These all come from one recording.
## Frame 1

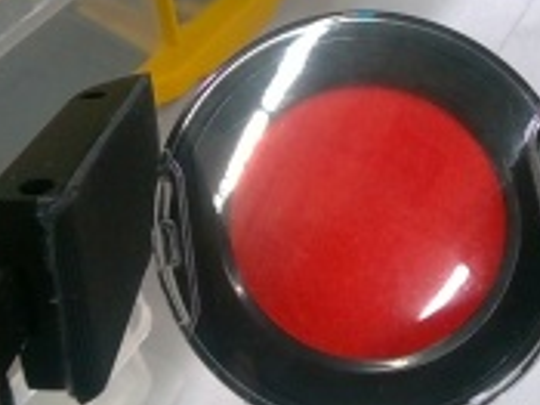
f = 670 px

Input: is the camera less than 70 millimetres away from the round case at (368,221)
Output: nope
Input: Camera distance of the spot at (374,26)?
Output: 93 millimetres
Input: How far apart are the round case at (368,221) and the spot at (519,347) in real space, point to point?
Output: 25 millimetres
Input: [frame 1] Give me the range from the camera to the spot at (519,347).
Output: 85 millimetres
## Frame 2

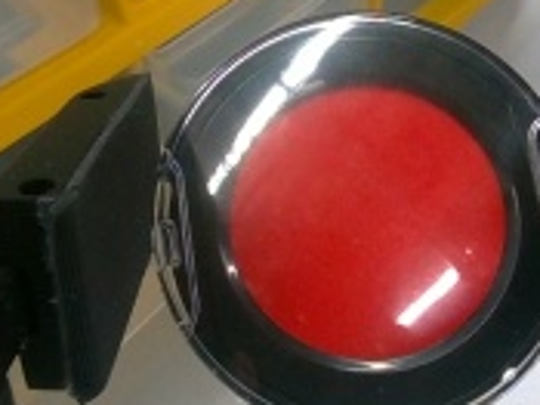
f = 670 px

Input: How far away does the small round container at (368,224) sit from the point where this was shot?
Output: 90 millimetres
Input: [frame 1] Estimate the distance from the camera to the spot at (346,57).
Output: 93 millimetres
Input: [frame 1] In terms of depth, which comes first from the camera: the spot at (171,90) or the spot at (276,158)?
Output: the spot at (276,158)
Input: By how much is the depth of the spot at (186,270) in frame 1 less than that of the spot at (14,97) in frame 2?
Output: 87 millimetres
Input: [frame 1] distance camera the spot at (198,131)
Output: 92 millimetres
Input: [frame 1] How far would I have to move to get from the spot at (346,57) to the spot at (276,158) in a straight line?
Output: 18 millimetres
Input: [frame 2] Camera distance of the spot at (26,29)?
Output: 172 millimetres
